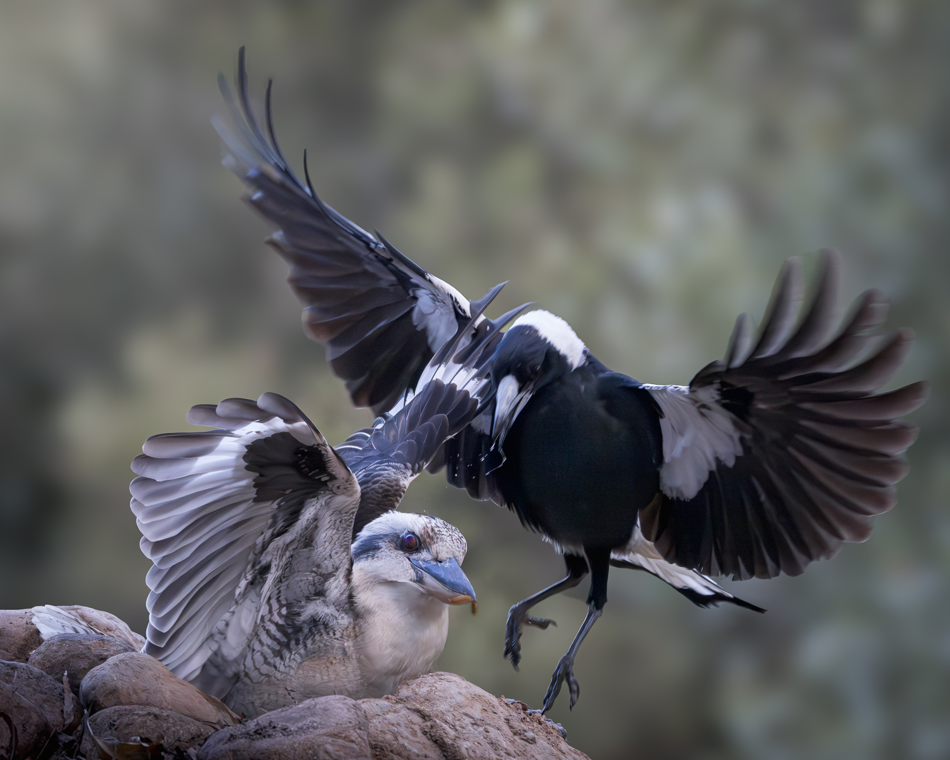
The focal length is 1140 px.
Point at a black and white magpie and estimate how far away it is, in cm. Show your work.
Position in the image: (605, 427)
Edge pixels: (225, 161), (885, 508)
Size in pixels = √((885 − 225)² + (508 − 161)²) = 746 px
Actual size ≈ 59.5 cm
Depth = focal length × actual size ÷ size in pixels = 1140 × 59.5 ÷ 746 = 90.9 cm
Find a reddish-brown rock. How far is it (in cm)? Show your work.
Position in the image: (149, 689)
Edge pixels: (86, 674), (238, 718)
Size in pixels = √((238 − 86)² + (718 − 674)²) = 158 px
Actual size ≈ 10.5 cm
Depth = focal length × actual size ÷ size in pixels = 1140 × 10.5 ÷ 158 = 75.8 cm
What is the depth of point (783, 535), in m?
0.885
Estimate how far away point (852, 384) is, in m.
0.805
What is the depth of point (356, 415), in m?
1.077
